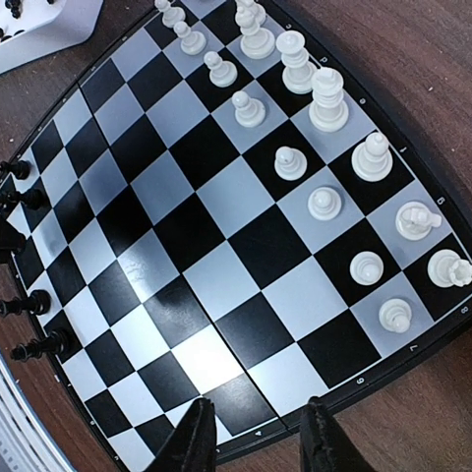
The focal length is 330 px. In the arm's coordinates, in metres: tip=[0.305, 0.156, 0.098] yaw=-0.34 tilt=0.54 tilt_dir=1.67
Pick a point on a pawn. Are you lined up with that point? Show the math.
Pawn: pixel (223, 73)
Going straight down, the gripper lands at: (292, 351)
Offset right in the image ≈ -0.031 m
Offset up in the image ≈ 0.148 m
Image right, in the arm's axes = (cos(yaw), sin(yaw)) = (cos(-0.34), sin(-0.34)) = (0.943, -0.333)
Image up, in the arm's axes = (-sin(yaw), cos(yaw)) = (0.333, 0.943)
Move = offset right * image right + offset up * image up = -0.031 * (0.943, -0.333) + 0.148 * (0.333, 0.943) = (0.020, 0.150) m
Goal = tip + move = (0.305, 0.156) + (0.020, 0.150) = (0.325, 0.306) m
Distance to move = sqrt(0.020^2 + 0.150^2) = 0.151 m
Lined up (within 0.02 m)? 0.151 >= 0.02, so no
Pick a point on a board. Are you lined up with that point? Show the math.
Board: pixel (186, 265)
Going straight down, the gripper lands at: (292, 351)
Offset right in the image ≈ -0.057 m
Offset up in the image ≈ 0.045 m
Image right, in the arm's axes = (cos(yaw), sin(yaw)) = (cos(-0.34), sin(-0.34)) = (0.943, -0.333)
Image up, in the arm's axes = (-sin(yaw), cos(yaw)) = (0.333, 0.943)
Move = offset right * image right + offset up * image up = -0.057 * (0.943, -0.333) + 0.045 * (0.333, 0.943) = (-0.039, 0.061) m
Goal = tip + move = (0.305, 0.156) + (-0.039, 0.061) = (0.266, 0.217) m
Distance to move = sqrt((-0.039)^2 + 0.061^2) = 0.072 m
Lined up (within 0.02 m)? 0.072 >= 0.02, so no
